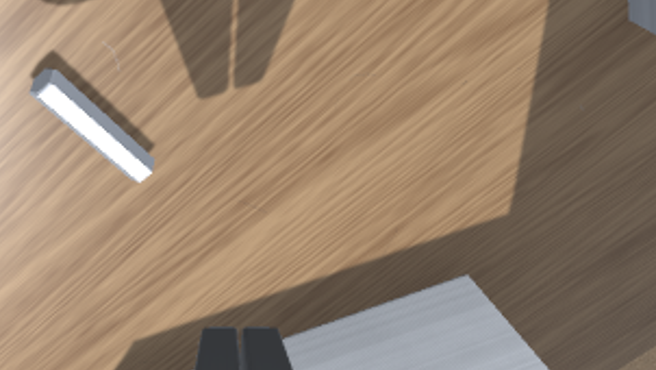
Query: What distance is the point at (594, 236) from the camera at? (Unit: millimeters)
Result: 246 millimeters.
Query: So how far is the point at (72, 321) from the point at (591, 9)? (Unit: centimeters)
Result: 14.8 centimeters.
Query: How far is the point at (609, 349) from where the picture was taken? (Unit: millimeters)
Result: 314 millimeters.
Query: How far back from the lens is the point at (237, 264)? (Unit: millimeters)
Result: 177 millimeters.
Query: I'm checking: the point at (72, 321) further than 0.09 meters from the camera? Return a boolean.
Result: True
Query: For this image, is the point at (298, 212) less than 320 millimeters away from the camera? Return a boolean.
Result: True
